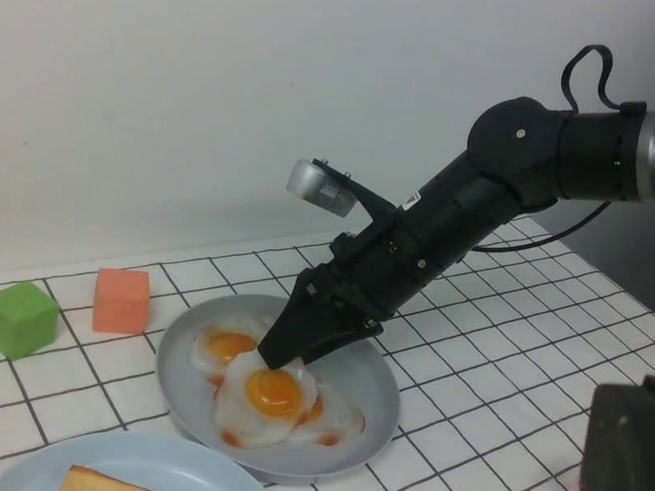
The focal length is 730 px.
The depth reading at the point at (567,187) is 468 mm.
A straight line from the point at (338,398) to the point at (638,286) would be 978 mm long.
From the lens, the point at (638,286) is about 1361 mm away.
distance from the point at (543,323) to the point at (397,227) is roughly 355 mm
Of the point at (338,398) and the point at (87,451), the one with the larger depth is the point at (338,398).
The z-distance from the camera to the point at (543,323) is 782 mm.
